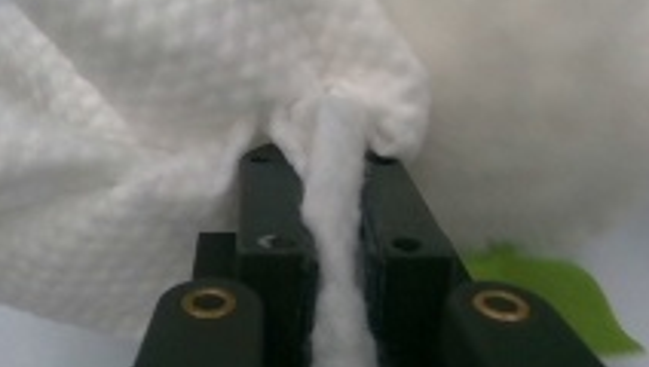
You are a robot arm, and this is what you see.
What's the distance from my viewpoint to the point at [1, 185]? approx. 3.2 inches
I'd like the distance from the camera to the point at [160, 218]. approx. 3.7 inches
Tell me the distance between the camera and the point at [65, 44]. approx. 3.5 inches
